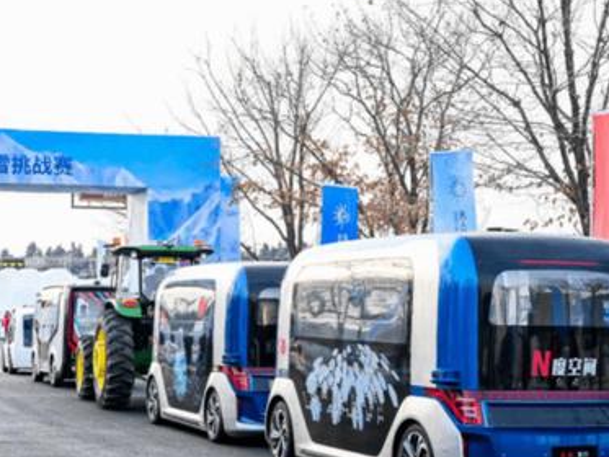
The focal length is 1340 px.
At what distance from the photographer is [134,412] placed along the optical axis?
814 inches

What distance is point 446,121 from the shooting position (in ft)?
82.8

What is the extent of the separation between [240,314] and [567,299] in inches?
221

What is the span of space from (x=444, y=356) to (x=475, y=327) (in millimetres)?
339

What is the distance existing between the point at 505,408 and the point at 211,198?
2216 centimetres

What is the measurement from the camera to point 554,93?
74.2 feet

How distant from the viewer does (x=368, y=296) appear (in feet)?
38.4

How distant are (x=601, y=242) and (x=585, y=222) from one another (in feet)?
40.2

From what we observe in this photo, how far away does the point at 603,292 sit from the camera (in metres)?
10.8

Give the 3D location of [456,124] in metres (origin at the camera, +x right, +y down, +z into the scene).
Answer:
(2.70, -1.84, 24.08)

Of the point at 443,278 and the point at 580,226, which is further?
the point at 580,226

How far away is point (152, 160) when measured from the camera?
31731mm

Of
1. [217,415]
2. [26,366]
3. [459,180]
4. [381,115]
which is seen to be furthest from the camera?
[26,366]

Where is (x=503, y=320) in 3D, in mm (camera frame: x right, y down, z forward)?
(1540, 716, 10444)

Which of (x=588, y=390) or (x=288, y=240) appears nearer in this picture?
(x=588, y=390)

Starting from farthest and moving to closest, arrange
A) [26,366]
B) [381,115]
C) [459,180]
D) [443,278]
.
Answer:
[26,366] > [381,115] > [459,180] > [443,278]

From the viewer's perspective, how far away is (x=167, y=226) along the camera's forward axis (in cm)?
3187

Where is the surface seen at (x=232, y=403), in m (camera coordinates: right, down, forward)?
(-0.83, 2.04, 15.42)

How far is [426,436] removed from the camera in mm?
10527

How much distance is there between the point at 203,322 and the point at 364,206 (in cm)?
1449

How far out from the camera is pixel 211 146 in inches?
1253

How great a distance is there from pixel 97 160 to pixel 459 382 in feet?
71.8
